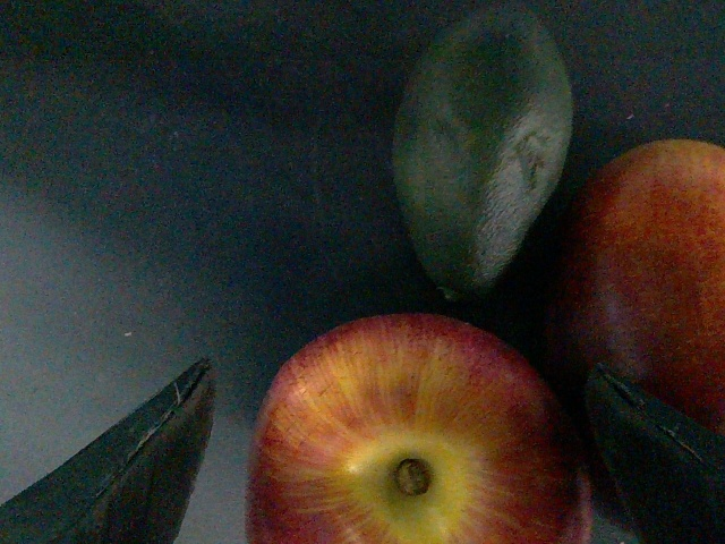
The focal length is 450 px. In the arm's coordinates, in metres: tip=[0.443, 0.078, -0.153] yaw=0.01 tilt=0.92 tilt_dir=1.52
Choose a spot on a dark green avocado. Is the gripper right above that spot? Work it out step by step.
Dark green avocado: pixel (483, 147)
Going straight down, the gripper lands at: (397, 378)
Offset right in the image ≈ 0.025 m
Offset up in the image ≈ 0.063 m
Image right, in the arm's axes = (cos(yaw), sin(yaw)) = (cos(0.01), sin(0.01)) = (1.000, 0.010)
Image up, in the arm's axes = (-sin(yaw), cos(yaw)) = (-0.010, 1.000)
Move = offset right × image right + offset up × image up = 0.025 × (1.000, 0.010) + 0.063 × (-0.010, 1.000) = (0.024, 0.063) m
New position = tip + move = (0.443, 0.078) + (0.024, 0.063) = (0.467, 0.141) m
Length of the move = √(0.024² + 0.063²) = 0.067 m
Lined up (within 0.02 m)? 0.067 ≥ 0.02, so no
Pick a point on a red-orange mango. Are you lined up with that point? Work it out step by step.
Red-orange mango: pixel (651, 261)
Going straight down, the gripper lands at: (397, 378)
Offset right in the image ≈ 0.066 m
Offset up in the image ≈ 0.031 m
Image right, in the arm's axes = (cos(yaw), sin(yaw)) = (cos(0.01), sin(0.01)) = (1.000, 0.010)
Image up, in the arm's axes = (-sin(yaw), cos(yaw)) = (-0.010, 1.000)
Move = offset right × image right + offset up × image up = 0.066 × (1.000, 0.010) + 0.031 × (-0.010, 1.000) = (0.066, 0.032) m
New position = tip + move = (0.443, 0.078) + (0.066, 0.032) = (0.509, 0.110) m
Length of the move = √(0.066² + 0.032²) = 0.073 m
Lined up (within 0.02 m)? 0.073 ≥ 0.02, so no
